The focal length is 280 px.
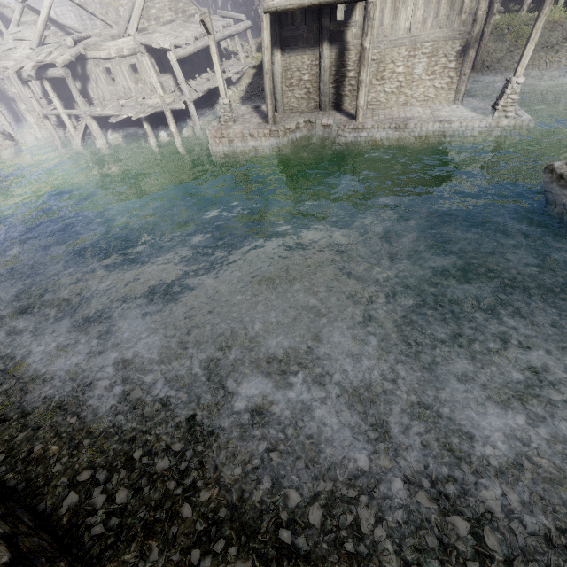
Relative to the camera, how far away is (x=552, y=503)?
420cm

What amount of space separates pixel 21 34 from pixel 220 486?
107 feet

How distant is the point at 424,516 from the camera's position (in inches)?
165

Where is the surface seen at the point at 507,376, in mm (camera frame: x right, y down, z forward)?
(4642, 1939, 5883)

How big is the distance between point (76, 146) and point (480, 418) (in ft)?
95.1

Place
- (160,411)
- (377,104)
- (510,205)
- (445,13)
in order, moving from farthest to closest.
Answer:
(377,104) → (445,13) → (510,205) → (160,411)

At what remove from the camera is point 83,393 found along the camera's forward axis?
6.48 metres

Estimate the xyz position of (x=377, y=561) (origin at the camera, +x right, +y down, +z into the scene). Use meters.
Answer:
(1.28, 3.78, 3.85)

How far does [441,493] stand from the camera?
14.3ft

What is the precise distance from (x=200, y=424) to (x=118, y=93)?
23944mm

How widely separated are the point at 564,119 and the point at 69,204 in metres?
25.7

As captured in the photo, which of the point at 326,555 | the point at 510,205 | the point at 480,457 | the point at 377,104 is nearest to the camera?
the point at 326,555

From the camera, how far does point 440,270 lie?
850 cm

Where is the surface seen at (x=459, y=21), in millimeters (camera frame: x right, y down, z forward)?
(8093, -12048, 13047)

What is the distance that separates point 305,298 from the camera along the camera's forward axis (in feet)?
27.3

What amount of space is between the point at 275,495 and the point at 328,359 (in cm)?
289

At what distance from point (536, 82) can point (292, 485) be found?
924 inches

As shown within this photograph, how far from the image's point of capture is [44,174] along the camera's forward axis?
1950cm

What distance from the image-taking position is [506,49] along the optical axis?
61.2 ft

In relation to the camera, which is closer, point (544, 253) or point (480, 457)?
point (480, 457)

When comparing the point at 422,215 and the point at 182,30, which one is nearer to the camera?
the point at 422,215

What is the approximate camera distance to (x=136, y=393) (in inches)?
249

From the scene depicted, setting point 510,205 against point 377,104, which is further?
point 377,104
